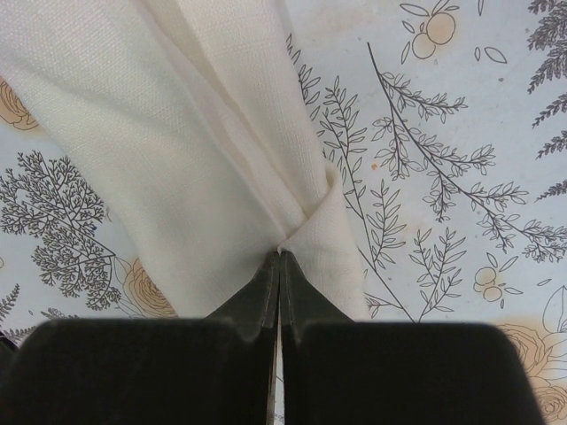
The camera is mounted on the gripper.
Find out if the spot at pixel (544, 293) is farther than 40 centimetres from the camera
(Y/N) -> N
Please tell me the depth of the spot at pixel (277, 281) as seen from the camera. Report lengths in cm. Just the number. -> 10.8
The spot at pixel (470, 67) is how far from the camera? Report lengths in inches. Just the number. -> 4.9
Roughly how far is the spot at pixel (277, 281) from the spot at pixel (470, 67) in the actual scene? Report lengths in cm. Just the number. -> 10.3
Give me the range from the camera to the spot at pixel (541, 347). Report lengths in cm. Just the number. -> 16.6
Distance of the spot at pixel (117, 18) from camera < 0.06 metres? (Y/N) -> N
